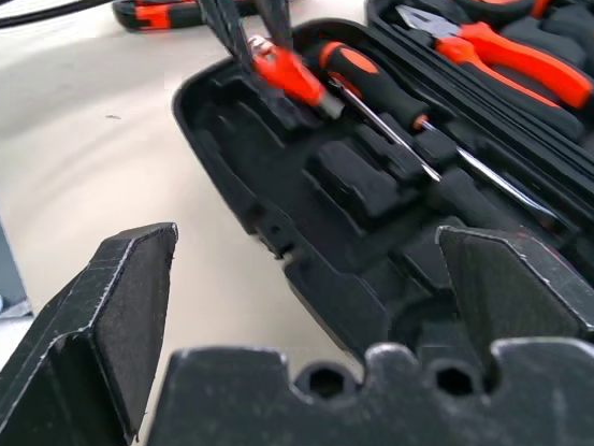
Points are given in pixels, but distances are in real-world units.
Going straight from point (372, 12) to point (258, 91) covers 102 mm.
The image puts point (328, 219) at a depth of 221 mm.
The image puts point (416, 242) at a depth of 203 mm.
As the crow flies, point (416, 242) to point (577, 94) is 139 mm.
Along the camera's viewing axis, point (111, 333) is 62 mm out.
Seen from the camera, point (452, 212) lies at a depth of 212 mm.
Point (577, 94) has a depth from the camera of 248 mm.
